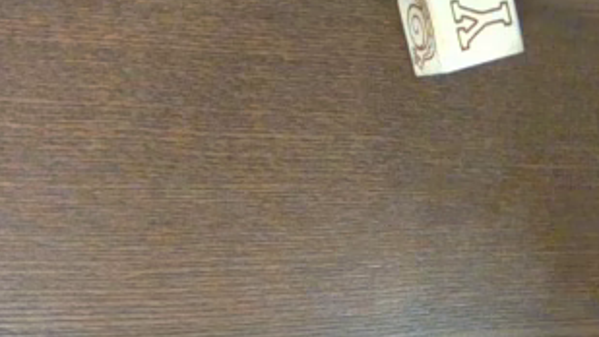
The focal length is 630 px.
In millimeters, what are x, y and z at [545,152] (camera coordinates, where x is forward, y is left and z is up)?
(247, -97, 7)

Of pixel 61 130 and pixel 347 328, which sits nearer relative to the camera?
pixel 61 130

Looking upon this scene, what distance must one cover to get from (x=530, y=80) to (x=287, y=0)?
0.099 meters

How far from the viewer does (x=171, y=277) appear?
0.232 metres

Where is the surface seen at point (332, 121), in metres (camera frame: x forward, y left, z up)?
(0.235, -0.012, 0.018)

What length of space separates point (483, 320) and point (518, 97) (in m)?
0.089

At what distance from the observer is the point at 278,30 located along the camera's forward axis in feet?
0.751

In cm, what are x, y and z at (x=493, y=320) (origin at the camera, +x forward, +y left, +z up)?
(25.1, -7.8, -6.1)

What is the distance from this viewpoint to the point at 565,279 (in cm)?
25.3

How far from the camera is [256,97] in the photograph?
0.230 meters

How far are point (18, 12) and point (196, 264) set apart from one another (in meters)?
0.108

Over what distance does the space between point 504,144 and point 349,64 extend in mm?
69

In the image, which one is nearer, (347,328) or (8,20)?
(8,20)

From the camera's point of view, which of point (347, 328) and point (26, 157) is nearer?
point (26, 157)

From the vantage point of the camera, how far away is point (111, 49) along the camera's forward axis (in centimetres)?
22.2

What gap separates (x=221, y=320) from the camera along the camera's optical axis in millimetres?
236

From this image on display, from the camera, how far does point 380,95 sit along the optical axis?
236 millimetres

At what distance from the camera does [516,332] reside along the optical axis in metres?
0.252

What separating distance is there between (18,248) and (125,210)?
39 mm

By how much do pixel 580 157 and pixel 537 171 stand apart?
0.062 feet

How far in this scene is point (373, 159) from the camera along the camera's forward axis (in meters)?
0.238
